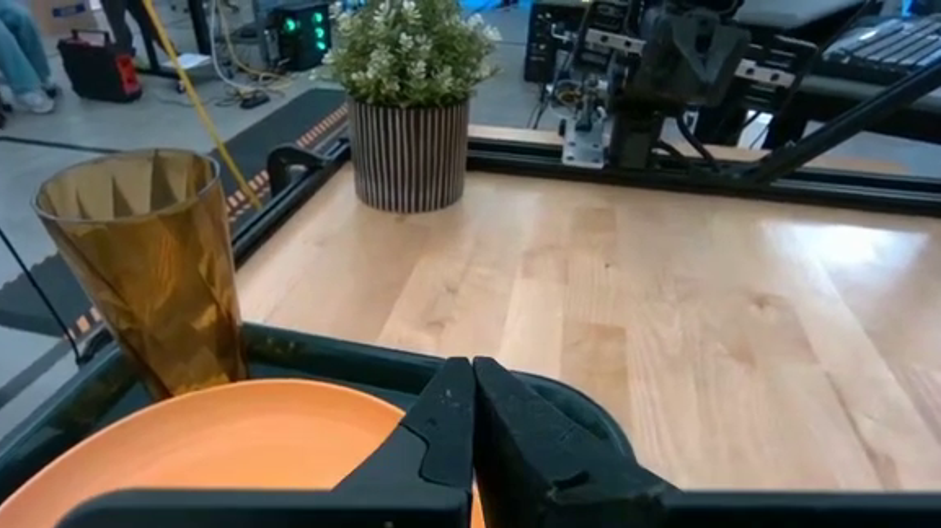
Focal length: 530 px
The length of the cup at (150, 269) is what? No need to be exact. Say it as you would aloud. Six inches.
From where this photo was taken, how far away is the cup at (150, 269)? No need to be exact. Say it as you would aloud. Ten inches.
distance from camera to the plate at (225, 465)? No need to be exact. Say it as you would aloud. Twelve inches.
